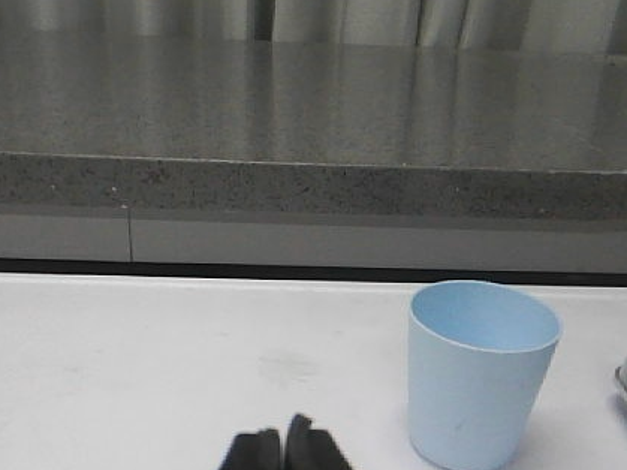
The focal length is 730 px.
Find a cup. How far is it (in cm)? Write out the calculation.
Pixel: (481, 374)
Endpoints: (407, 374), (542, 380)
Size in pixels = √((542 - 407)² + (380 - 374)²) = 135 px
Actual size ≈ 6.5 cm
Depth = focal length · actual size / size in pixels = 730 · 6.5 / 135 = 35.1 cm
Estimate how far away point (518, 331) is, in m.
0.40
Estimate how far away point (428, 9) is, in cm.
108.5
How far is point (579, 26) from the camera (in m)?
1.12
